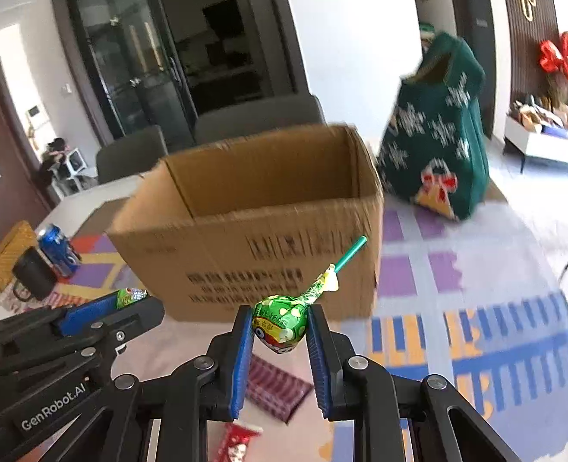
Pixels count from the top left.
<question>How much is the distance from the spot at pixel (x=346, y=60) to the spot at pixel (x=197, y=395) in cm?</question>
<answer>~136.5 centimetres</answer>
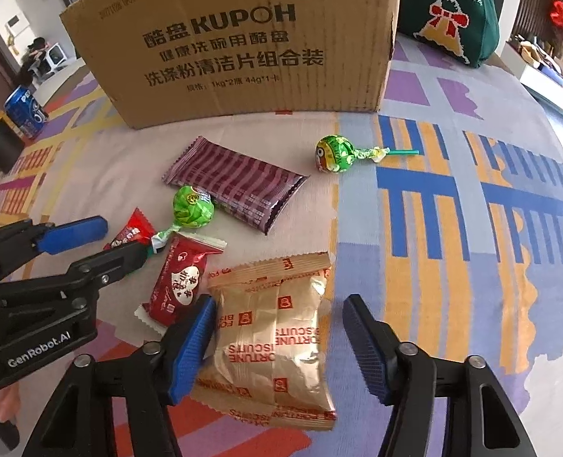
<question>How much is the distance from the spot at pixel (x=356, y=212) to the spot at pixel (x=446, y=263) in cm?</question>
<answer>~6.4 centimetres</answer>
